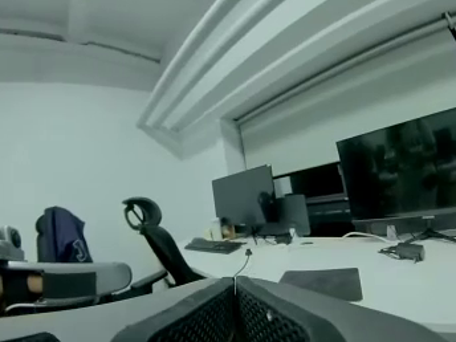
To fit around the dark monitor at (244, 198), the fingers should spread 0.3 metres.
Measured in 3D, the distance from the dark monitor at (244, 198) to the keyboard at (196, 245) is 0.4 metres.
